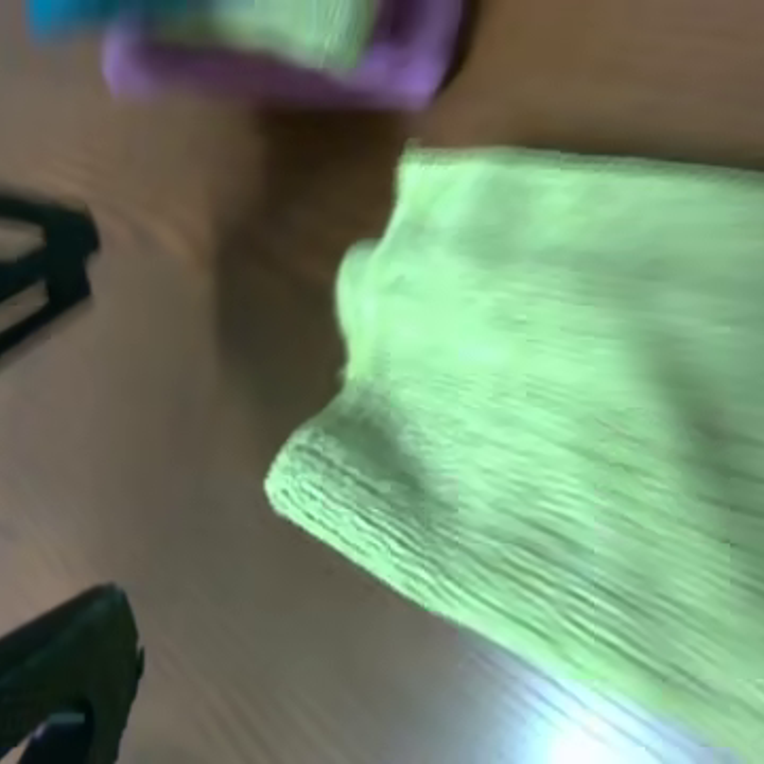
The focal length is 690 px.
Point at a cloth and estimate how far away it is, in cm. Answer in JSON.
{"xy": [671, 404], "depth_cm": 17.0}
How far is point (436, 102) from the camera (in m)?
0.255
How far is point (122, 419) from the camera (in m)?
0.339
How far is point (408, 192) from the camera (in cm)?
20.6
